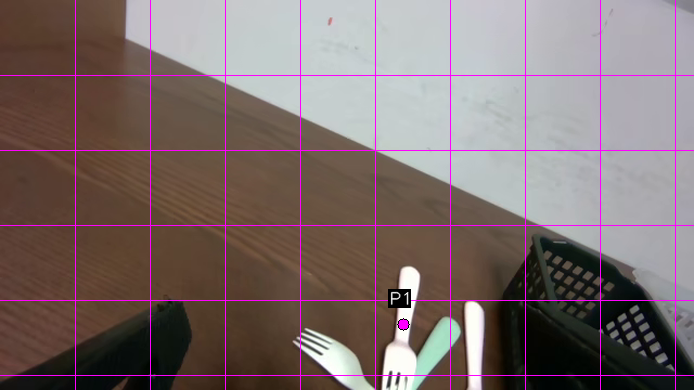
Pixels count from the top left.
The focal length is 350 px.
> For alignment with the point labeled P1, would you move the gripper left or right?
Right.
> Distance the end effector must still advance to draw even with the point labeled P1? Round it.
17 cm.
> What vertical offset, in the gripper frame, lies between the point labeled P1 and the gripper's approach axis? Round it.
Down by 18 cm.
